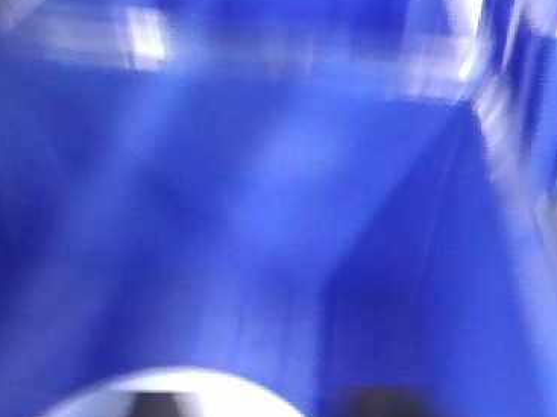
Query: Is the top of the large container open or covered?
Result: The top of the container is open.
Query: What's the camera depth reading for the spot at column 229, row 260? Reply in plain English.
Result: The estimated depth of the spot at column 229, row 260 from the camera is 54.4 cm.
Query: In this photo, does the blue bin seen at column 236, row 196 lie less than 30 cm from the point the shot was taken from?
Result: no
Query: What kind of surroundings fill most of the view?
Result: Inside of a blue container
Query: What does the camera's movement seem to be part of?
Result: Reaching into a bin
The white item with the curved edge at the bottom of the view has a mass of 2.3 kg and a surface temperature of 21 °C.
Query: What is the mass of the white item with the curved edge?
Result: The white item with the curved edge has a mass of 2.3 kg.
